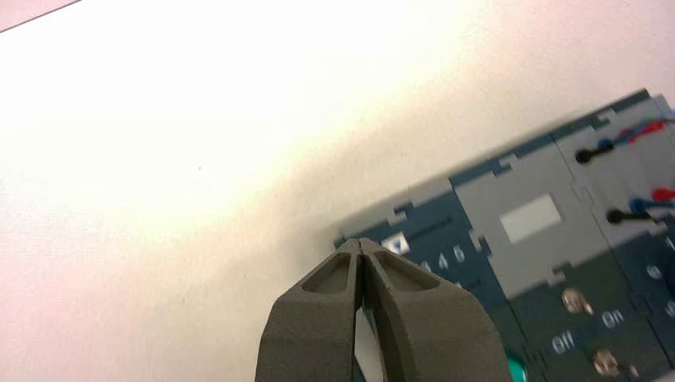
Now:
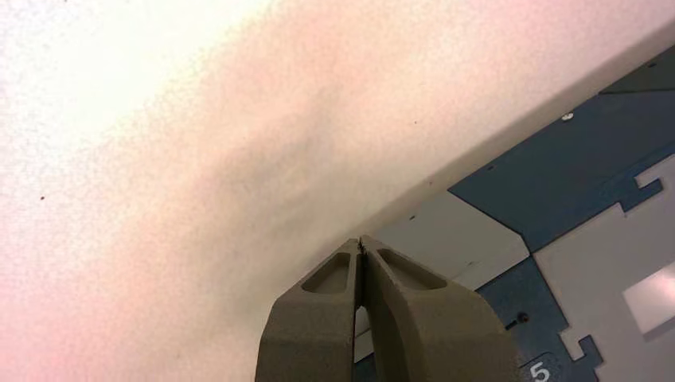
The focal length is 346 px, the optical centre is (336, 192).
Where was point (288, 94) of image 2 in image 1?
[341, 139]
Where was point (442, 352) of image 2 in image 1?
on the gripper
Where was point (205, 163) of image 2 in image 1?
[293, 168]
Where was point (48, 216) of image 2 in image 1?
[205, 184]
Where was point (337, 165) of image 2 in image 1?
[362, 178]
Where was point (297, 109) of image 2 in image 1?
[345, 146]
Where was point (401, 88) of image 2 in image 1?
[399, 143]
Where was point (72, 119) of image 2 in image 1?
[234, 138]
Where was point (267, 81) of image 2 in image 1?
[332, 132]
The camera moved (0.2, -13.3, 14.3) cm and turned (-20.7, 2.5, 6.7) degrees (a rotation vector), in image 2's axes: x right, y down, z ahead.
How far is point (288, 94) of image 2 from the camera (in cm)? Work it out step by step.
Match in image 1: (341, 139)
Lens distortion: small
Corrected for the turn = (341, 139) rotated by (20.7, -2.5, -6.7) degrees = (310, -2)
Shift in y = -2 - 94 = -96 px
Pixels from centre = -2 - 192 = -194 px
Depth = (focal length · move down - pixels from centre · move ahead) / shift = (346 · (-13.3) - (-194) · 14.3) / (-96) = (-4601.8 - (-2774.2)) / (-96) = -1827.6 / (-96) = 19.0 cm
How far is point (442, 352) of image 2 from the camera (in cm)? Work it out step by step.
Match in image 1: it moves with the camera, so can't triangulate
Depth ≈ 6.9 cm
